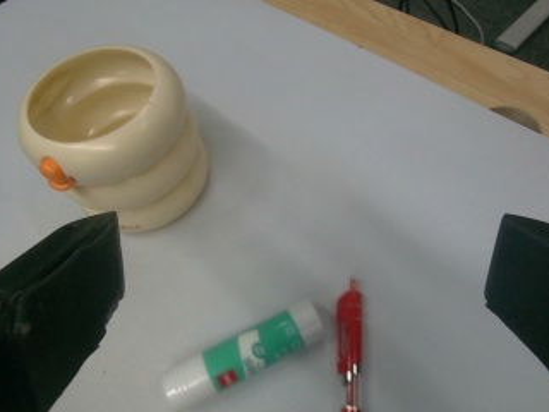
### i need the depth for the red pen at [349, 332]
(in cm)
The red pen at [349, 332] sits about 23 cm away.

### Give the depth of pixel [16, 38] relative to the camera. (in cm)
The camera is 41 cm from pixel [16, 38].

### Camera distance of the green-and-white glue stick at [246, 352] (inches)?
Roughly 8 in.

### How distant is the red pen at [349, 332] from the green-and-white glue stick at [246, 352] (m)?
Straight line: 0.07 m.

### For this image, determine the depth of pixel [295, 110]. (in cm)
Somewhere near 33 cm.

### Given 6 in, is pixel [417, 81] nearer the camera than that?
no

